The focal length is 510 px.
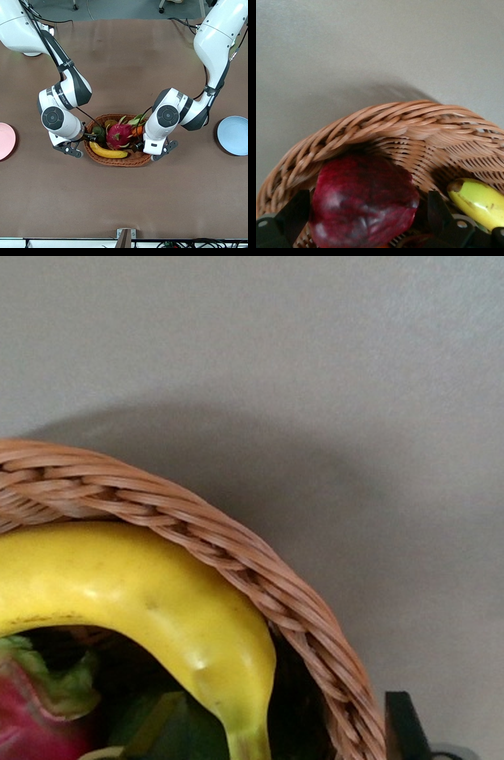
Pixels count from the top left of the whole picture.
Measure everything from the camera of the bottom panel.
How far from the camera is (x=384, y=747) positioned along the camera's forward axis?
0.506ft

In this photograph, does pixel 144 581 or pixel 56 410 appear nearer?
pixel 144 581

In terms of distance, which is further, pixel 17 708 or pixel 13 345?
pixel 13 345

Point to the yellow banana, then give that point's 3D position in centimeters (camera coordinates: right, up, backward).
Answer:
[92,586], at (-5.2, -2.6, -17.4)

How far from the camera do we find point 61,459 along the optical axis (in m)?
0.158

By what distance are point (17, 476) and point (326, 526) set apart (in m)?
0.115

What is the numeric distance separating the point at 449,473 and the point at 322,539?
0.059m

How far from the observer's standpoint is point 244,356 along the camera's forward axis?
204 millimetres

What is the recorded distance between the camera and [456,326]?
0.186 m

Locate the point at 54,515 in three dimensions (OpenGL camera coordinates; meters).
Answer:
(-0.074, -0.003, -0.203)

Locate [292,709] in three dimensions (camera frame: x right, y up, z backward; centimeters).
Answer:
(1.5, -7.3, -18.0)

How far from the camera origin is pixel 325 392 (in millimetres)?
201

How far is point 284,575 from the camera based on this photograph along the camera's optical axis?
150mm

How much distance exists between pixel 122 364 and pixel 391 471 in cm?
11.7

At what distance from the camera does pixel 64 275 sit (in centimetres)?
21.1

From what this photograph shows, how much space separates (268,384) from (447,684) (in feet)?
0.505

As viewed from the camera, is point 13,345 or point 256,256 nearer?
point 256,256

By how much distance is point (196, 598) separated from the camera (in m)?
0.163
